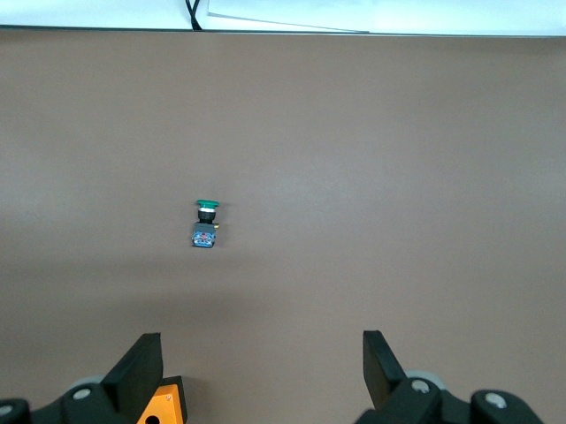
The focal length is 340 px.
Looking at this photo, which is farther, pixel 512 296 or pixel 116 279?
pixel 512 296

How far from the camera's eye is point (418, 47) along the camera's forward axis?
0.620 m

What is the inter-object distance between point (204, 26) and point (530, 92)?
60.8cm

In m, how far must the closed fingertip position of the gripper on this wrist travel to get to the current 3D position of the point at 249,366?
0.484

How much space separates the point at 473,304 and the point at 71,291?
0.713m

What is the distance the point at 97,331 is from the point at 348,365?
1.448 feet

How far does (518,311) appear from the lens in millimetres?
627

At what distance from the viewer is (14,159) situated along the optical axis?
0.577 m

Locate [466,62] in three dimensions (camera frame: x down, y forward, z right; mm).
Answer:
(-279, 625, 334)

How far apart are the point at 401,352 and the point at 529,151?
1.447 ft

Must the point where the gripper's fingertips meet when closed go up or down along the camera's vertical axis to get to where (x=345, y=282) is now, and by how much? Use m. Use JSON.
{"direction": "down", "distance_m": 0.063}

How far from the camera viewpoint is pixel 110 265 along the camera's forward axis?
1.918 ft

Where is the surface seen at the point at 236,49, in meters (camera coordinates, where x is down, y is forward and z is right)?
(-0.289, 0.600, -0.086)

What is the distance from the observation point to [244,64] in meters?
0.601

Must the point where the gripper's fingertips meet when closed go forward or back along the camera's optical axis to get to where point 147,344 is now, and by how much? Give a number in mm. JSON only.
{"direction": "back", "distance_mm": 28}

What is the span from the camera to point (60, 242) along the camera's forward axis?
580 millimetres

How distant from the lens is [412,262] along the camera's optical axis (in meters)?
0.616

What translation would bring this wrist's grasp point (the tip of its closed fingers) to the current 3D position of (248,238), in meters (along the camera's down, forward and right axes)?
(-0.015, 0.435, -0.052)

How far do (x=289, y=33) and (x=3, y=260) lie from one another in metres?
0.629

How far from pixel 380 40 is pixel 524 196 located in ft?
1.288

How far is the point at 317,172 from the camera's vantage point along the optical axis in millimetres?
607

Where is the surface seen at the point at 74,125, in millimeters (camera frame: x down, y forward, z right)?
(-151, 583, -362)

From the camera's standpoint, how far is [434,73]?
62.1cm
